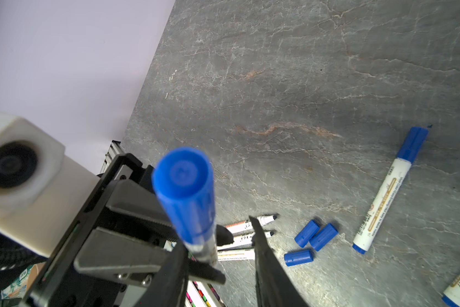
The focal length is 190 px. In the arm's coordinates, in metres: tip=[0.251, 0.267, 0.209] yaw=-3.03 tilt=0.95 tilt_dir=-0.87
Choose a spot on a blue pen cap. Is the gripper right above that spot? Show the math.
Blue pen cap: at (327, 234)
Going straight down, the gripper lands at: (312, 216)
Error right in the picture ≈ 0.017 m
Error up in the picture ≈ -0.017 m
Picture right, in the arm's axes = (cos(yaw), sin(yaw)) = (cos(-3.03), sin(-3.03)) = (-0.994, -0.111)
Picture up, in the arm's axes = (-sin(yaw), cos(yaw)) = (0.111, -0.994)
Move = error right × picture right + error up × picture up = 0.017 × (-0.994, -0.111) + (-0.017) × (0.111, -0.994) = (-0.019, 0.015) m
Goal = tip + move = (0.251, 0.267) + (-0.019, 0.015) = (0.232, 0.282) m
Length of the move = √((-0.019)² + 0.015²) = 0.024 m
Lined up (within 0.02 m)? 0.024 ≥ 0.02, so no
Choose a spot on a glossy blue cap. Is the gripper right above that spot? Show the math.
Glossy blue cap: at (296, 258)
Going straight down, the gripper lands at: (312, 216)
Error right in the picture ≈ -0.022 m
Error up in the picture ≈ -0.048 m
Picture right, in the arm's axes = (cos(yaw), sin(yaw)) = (cos(-3.03), sin(-3.03)) = (-0.994, -0.111)
Picture up, in the arm's axes = (-sin(yaw), cos(yaw)) = (0.111, -0.994)
Move = error right × picture right + error up × picture up = -0.022 × (-0.994, -0.111) + (-0.048) × (0.111, -0.994) = (0.017, 0.050) m
Goal = tip + move = (0.251, 0.267) + (0.017, 0.050) = (0.268, 0.317) m
Length of the move = √(0.017² + 0.050²) = 0.053 m
Lined up (within 0.02 m)? 0.053 ≥ 0.02, so no
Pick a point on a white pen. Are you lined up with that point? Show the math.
White pen: at (243, 226)
Going straight down, the gripper lands at: (312, 216)
Error right in the picture ≈ -0.102 m
Error up in the picture ≈ -0.018 m
Picture right, in the arm's axes = (cos(yaw), sin(yaw)) = (cos(-3.03), sin(-3.03)) = (-0.994, -0.111)
Picture up, in the arm's axes = (-sin(yaw), cos(yaw)) = (0.111, -0.994)
Move = error right × picture right + error up × picture up = -0.102 × (-0.994, -0.111) + (-0.018) × (0.111, -0.994) = (0.099, 0.029) m
Goal = tip + move = (0.251, 0.267) + (0.099, 0.029) = (0.350, 0.296) m
Length of the move = √(0.099² + 0.029²) = 0.103 m
Lined up (within 0.02 m)? 0.103 ≥ 0.02, so no
